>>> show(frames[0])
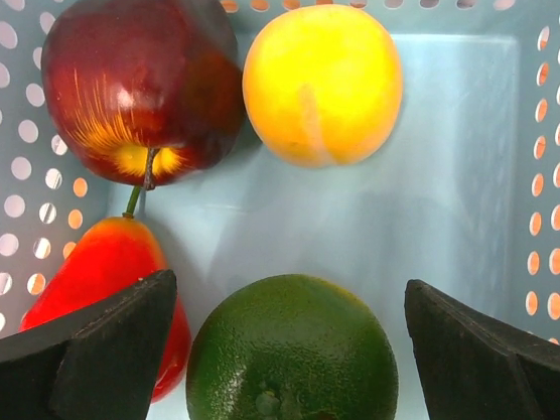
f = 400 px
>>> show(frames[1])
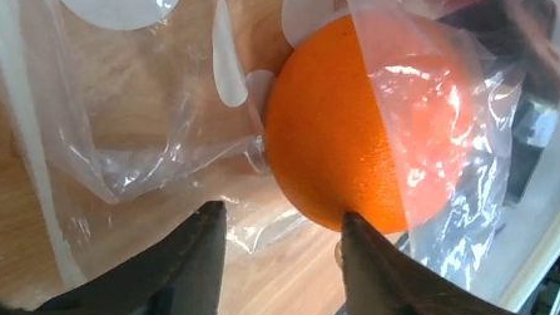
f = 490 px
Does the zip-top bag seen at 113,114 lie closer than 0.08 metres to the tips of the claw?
Yep.
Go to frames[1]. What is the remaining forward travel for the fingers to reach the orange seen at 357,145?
The orange seen at 357,145 is 0.014 metres ahead.
